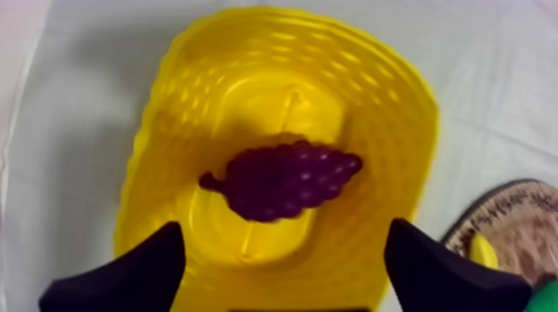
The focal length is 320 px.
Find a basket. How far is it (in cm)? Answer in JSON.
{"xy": [406, 108], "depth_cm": 22.8}
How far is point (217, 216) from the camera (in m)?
0.306
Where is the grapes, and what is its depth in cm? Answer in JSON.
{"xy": [282, 180], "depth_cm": 25.7}
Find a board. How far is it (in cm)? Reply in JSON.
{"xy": [515, 216], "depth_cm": 31.8}
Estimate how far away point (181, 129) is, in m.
0.249
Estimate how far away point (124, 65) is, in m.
0.295
